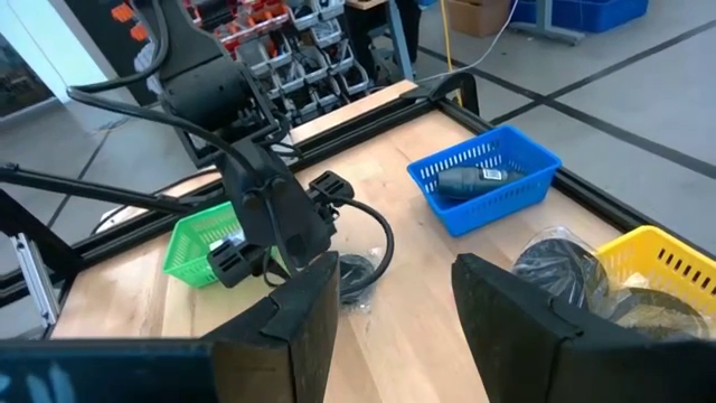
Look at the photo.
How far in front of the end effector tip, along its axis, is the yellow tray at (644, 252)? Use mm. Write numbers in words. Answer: one hundred eighty-seven millimetres
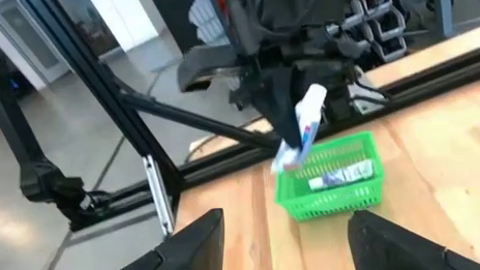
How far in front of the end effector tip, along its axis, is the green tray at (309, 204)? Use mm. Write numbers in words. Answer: three hundred thirty millimetres
